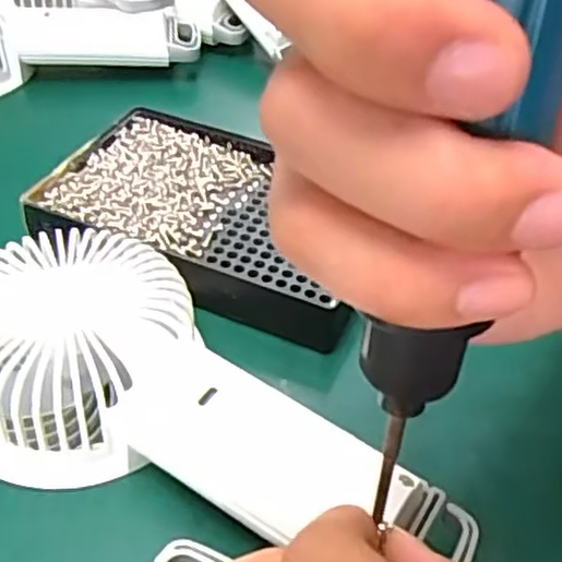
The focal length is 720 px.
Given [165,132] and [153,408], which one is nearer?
[153,408]

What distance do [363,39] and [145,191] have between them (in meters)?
0.22

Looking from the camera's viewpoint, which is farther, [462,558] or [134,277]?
[134,277]

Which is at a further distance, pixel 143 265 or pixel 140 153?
pixel 140 153

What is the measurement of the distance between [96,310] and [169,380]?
1.34 inches

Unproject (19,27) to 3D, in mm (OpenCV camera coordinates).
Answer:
(-142, -137, 386)

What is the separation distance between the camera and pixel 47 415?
0.712 ft

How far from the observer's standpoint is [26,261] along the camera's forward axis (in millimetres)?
240

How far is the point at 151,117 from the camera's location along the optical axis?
0.35 m

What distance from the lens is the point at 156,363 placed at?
0.22 metres

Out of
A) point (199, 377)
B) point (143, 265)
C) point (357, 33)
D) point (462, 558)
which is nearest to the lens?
point (357, 33)

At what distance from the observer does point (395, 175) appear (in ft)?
0.35

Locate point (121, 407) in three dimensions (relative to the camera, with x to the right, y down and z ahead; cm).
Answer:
(-4.8, 3.8, 21.6)

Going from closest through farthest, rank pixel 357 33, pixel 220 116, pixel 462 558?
pixel 357 33, pixel 462 558, pixel 220 116

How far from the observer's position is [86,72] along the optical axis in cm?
40.5

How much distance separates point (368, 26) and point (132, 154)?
24.5cm

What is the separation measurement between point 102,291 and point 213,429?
2.36 inches

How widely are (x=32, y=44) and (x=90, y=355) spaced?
0.24 m

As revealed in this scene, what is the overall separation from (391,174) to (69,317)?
5.84 inches

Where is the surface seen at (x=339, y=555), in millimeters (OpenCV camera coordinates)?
(11, 52, 138)

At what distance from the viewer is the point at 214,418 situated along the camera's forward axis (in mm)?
212

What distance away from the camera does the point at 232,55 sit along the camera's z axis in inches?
17.26

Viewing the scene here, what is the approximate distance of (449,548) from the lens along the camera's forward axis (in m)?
0.20
